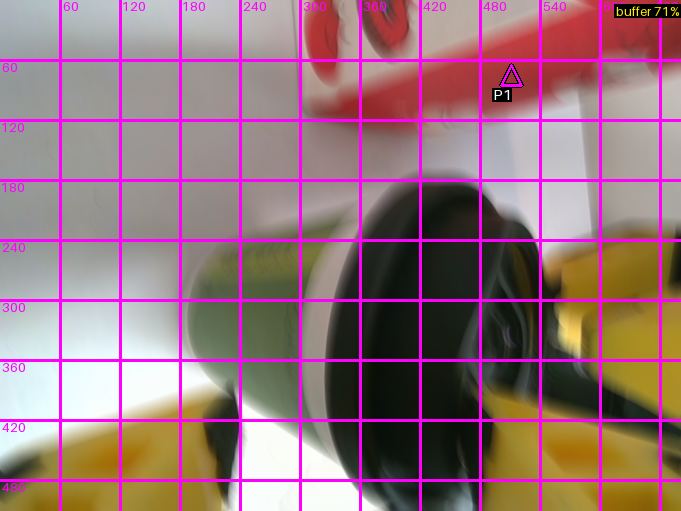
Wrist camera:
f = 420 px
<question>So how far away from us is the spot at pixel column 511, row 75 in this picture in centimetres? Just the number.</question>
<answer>17.1</answer>
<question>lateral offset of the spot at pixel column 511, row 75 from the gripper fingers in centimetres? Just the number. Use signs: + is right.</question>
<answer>6.7</answer>
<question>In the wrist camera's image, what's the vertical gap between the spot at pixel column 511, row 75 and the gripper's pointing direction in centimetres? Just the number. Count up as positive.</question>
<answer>6.5</answer>
